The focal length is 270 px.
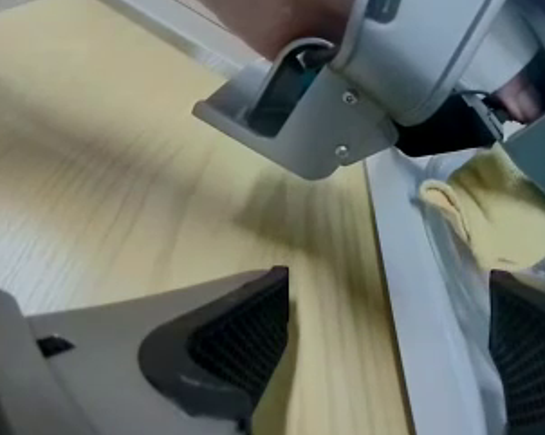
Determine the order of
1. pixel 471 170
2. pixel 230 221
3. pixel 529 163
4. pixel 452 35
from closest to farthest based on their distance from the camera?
pixel 452 35, pixel 529 163, pixel 471 170, pixel 230 221

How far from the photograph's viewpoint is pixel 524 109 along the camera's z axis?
6.5 cm

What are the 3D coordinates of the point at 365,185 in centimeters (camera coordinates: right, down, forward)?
(7.4, -2.5, 21.5)

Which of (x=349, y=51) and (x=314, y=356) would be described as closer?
(x=349, y=51)

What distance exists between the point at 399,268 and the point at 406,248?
1.1cm

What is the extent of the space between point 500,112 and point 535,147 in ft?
0.07

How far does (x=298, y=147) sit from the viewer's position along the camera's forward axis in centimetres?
11.6

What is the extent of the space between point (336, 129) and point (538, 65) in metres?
0.09

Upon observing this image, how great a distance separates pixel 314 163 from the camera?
0.12m

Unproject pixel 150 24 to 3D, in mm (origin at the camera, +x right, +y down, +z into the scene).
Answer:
(-130, -168, 227)

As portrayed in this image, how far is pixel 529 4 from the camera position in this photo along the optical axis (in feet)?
0.13

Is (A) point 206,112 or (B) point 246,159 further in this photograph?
(B) point 246,159

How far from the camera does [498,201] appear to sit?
0.11 metres

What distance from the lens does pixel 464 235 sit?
4.63 inches

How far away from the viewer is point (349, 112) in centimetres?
9.8

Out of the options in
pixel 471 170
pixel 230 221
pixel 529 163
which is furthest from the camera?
pixel 230 221

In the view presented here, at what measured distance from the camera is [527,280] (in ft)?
0.17

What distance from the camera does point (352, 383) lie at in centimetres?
12.2

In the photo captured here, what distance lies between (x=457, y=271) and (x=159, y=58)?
255 millimetres

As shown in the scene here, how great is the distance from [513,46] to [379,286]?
0.481 feet

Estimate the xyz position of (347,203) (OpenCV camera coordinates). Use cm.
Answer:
(5.3, -0.9, 19.5)

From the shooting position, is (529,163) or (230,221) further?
(230,221)

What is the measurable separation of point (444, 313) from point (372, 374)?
5.0 cm
